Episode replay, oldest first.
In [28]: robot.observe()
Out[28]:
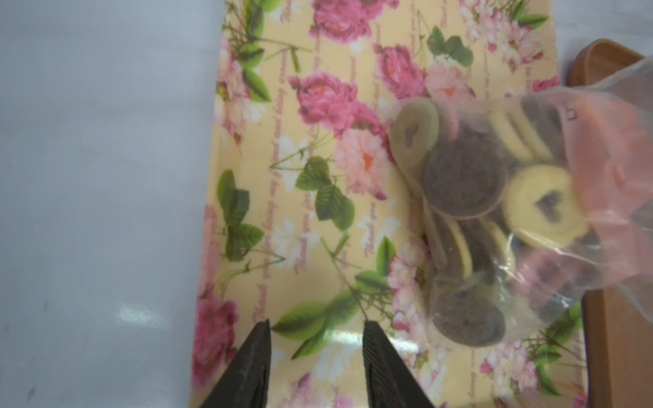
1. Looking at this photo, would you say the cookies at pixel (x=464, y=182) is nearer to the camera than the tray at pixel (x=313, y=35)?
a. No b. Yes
b
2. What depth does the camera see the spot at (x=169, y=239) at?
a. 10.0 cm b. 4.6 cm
a
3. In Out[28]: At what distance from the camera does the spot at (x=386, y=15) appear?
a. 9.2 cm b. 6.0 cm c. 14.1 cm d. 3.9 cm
c
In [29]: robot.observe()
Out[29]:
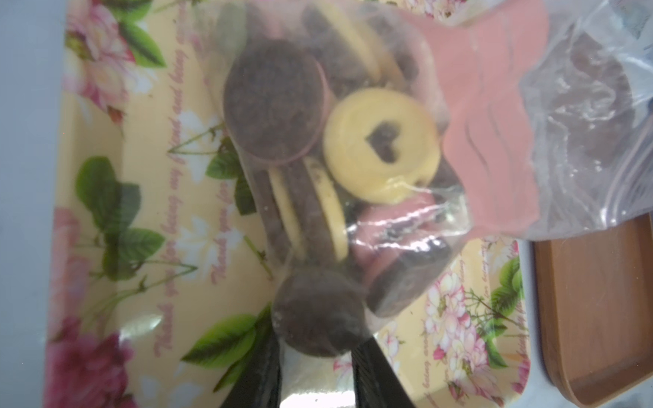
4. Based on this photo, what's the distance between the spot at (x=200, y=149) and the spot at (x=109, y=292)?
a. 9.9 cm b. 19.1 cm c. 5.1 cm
c
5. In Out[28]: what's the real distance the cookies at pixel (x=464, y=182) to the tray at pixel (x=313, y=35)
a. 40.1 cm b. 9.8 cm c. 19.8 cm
b
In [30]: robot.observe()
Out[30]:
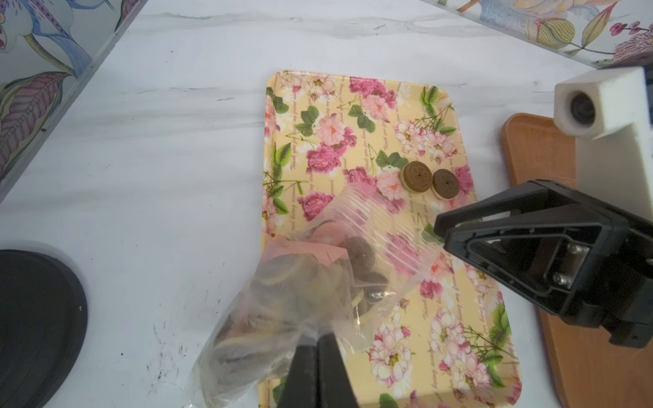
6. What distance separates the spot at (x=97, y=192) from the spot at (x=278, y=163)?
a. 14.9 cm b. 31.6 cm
a
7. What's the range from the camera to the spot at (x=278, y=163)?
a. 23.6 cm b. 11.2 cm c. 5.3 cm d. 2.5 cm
a
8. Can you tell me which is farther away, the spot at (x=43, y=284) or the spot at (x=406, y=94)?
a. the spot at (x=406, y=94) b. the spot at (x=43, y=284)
a
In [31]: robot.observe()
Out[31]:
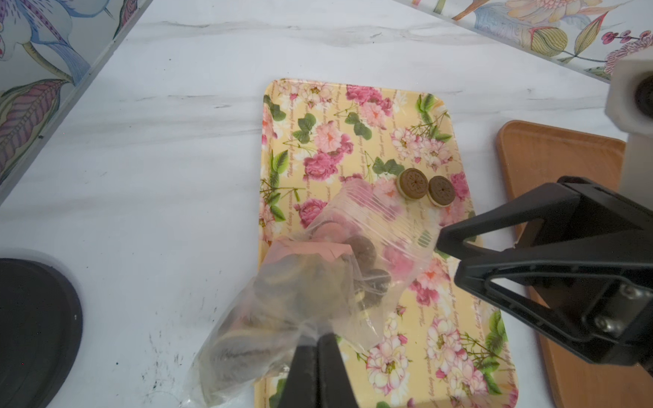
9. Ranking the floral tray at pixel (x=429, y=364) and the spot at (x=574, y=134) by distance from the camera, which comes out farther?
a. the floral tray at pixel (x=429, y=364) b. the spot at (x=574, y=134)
b
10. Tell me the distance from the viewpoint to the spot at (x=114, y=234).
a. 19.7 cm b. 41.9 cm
a
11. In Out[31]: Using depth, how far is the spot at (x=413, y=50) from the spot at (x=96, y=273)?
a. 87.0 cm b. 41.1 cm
b
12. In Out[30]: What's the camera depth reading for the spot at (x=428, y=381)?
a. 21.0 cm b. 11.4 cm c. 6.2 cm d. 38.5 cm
a
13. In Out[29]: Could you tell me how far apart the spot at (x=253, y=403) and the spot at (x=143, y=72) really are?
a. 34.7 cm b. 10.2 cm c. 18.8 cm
b
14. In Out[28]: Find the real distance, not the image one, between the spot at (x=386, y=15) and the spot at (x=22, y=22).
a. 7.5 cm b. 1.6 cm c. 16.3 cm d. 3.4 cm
c
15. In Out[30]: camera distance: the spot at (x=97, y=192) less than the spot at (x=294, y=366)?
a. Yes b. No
b
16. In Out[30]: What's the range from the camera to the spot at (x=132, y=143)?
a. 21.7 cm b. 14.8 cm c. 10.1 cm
a
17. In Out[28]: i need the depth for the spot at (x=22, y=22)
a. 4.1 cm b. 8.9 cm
b
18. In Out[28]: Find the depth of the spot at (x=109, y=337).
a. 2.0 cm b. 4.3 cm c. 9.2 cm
c
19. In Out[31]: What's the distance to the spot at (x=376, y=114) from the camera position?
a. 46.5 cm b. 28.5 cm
b
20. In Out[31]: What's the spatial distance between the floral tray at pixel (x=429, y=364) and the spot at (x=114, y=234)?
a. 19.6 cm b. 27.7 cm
b
